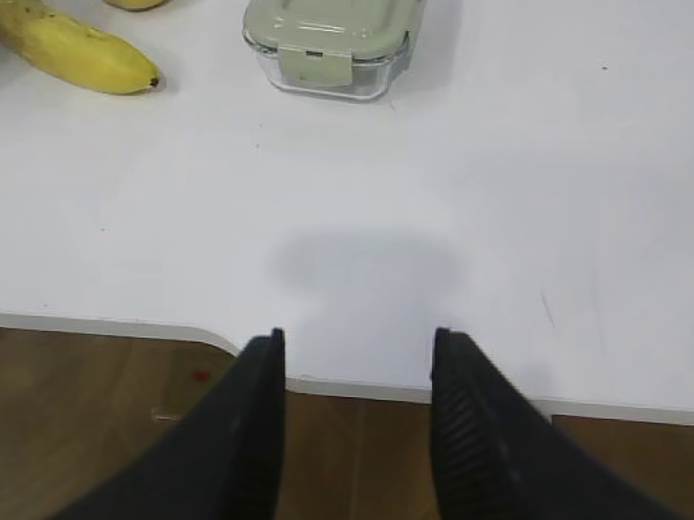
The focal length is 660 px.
From the look of it, point column 276, row 208 is 39 centimetres from the camera.
From the look of it, point column 682, row 207 is 39 centimetres from the camera.
From the look of it, point column 83, row 400 is 124 centimetres from the camera.
From the look of it, point column 247, row 123 is 43 centimetres from the camera.
From the look of it, point column 111, row 243 is 38 centimetres from the camera.
From the look of it, point column 689, row 243 is 37 centimetres from the camera.
